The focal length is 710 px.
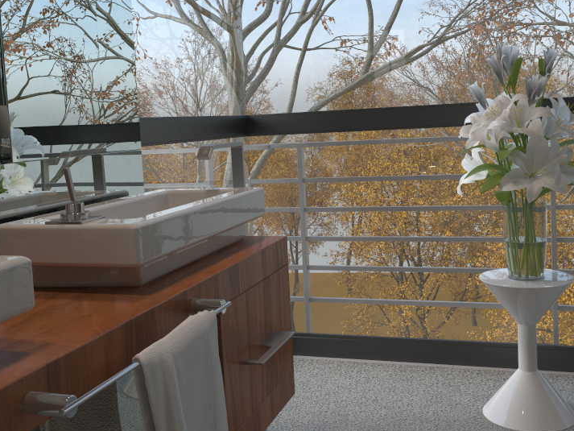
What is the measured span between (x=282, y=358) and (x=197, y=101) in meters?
37.4

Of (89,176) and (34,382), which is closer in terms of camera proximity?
(34,382)

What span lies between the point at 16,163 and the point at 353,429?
1.43 meters

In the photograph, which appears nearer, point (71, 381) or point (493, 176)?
point (71, 381)

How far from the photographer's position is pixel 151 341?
4.44 ft

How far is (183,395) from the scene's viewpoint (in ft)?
4.20

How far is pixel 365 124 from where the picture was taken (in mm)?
2987

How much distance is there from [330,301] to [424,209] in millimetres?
1425

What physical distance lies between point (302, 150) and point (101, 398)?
256 inches

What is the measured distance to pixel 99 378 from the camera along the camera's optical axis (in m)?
1.19

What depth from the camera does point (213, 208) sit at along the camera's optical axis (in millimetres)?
1770

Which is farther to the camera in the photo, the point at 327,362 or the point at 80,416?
the point at 327,362

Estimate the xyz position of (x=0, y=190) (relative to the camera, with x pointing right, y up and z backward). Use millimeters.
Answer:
(-657, 57, -1626)

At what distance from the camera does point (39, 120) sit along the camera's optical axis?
1.73m

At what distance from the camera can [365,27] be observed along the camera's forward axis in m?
5.12

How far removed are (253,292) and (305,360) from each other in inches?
54.3

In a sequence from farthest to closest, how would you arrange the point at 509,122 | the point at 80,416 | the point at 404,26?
the point at 404,26 → the point at 509,122 → the point at 80,416

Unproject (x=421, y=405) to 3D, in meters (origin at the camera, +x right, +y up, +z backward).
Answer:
(0.48, -0.68, -2.62)

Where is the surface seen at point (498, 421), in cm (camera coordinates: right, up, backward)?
(71, -69, -243)

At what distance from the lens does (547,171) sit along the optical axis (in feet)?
7.29

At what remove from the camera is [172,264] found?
65.6 inches

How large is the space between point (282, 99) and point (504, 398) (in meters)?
3.53

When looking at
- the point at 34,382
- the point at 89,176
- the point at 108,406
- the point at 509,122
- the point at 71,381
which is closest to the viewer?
the point at 34,382
